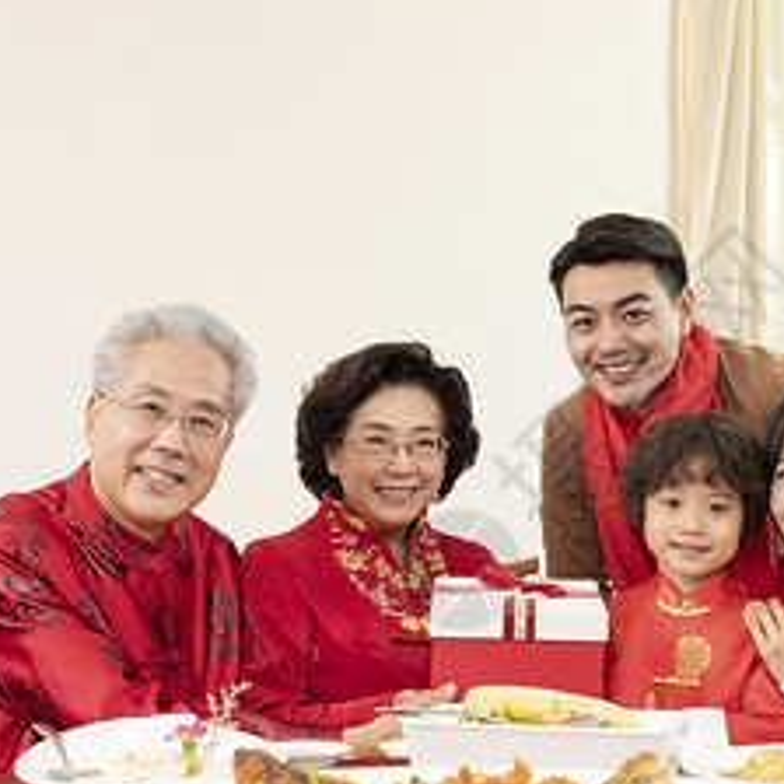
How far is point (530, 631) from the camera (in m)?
2.025
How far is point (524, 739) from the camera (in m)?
1.377
